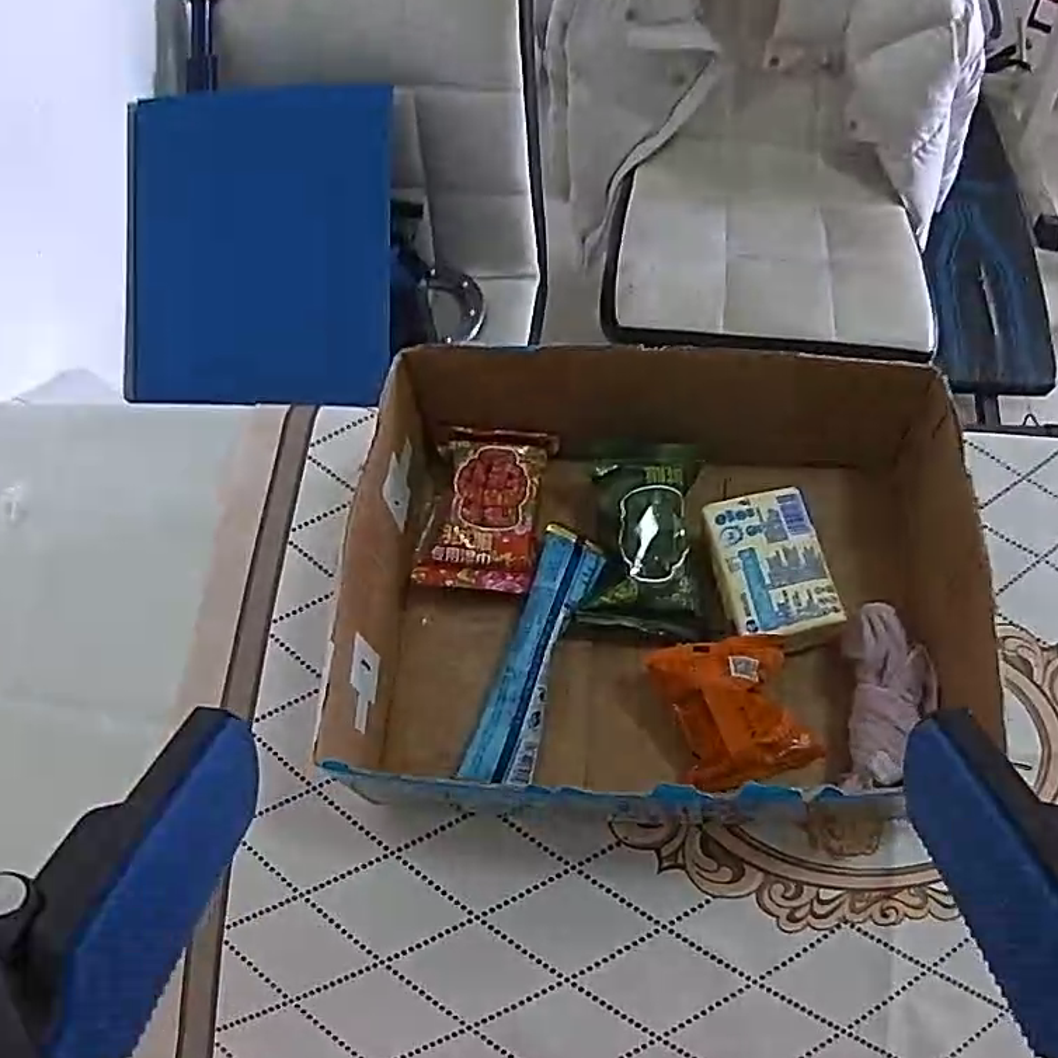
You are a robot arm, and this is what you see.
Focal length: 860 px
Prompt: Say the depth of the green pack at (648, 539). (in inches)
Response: 19.6 inches

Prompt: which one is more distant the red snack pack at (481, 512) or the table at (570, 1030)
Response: The red snack pack

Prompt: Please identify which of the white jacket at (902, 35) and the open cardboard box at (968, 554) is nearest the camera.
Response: The open cardboard box

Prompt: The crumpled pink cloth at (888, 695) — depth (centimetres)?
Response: 43.7 centimetres

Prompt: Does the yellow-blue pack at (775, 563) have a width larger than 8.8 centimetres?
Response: No

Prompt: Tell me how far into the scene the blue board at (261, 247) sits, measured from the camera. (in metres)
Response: 0.851 metres

